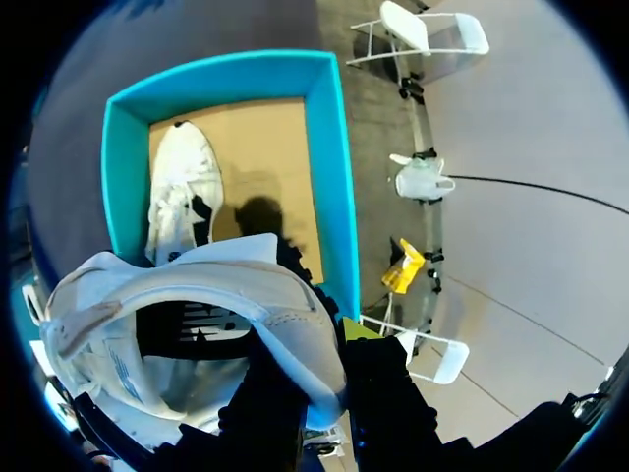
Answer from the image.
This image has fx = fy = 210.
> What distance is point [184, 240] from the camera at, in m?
It's about 0.207 meters away.
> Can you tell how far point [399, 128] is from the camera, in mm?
Roughly 1230 millimeters from the viewpoint.
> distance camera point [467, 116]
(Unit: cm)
Looks like 86.6 centimeters.
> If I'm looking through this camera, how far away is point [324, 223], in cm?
32.8 centimeters or so.
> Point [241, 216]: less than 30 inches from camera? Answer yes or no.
Yes
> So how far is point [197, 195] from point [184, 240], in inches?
Around 2.3 inches, point to point.
